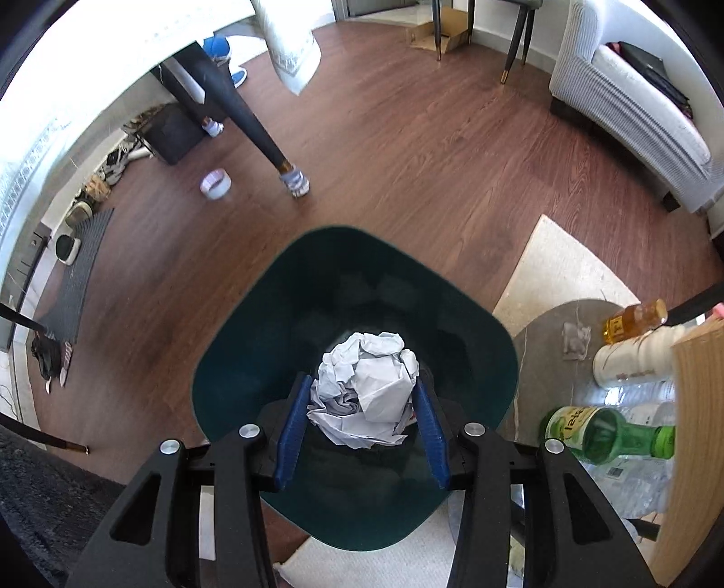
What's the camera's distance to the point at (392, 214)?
The depth is 22.0 in.
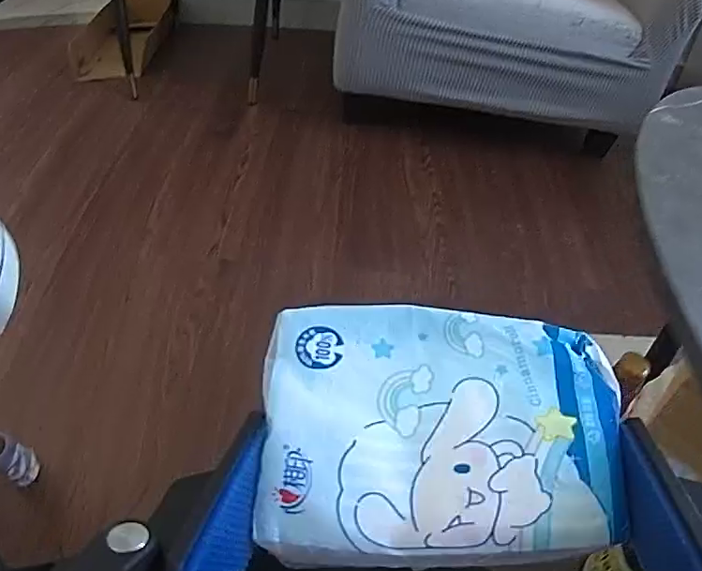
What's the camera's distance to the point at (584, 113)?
The depth is 42.0 in.
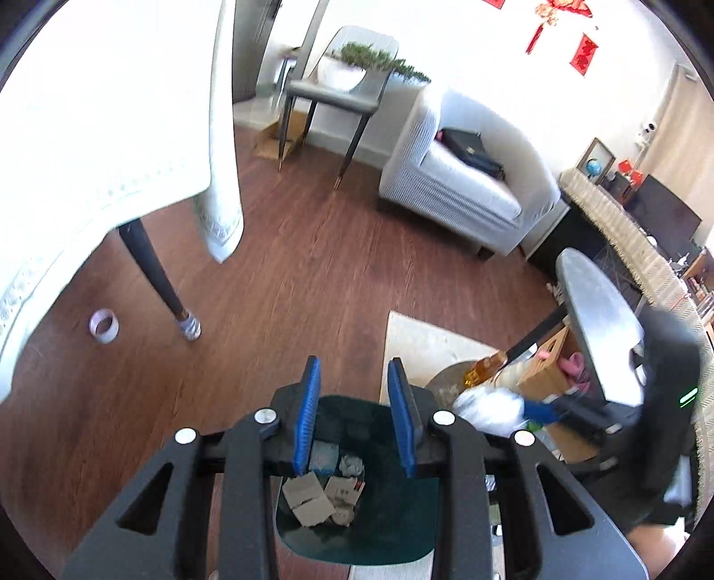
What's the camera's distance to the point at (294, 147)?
The depth is 52.5 in.
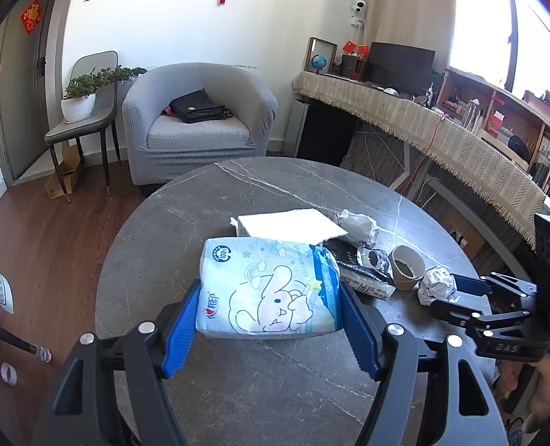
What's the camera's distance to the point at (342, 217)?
The depth is 8.4 in.
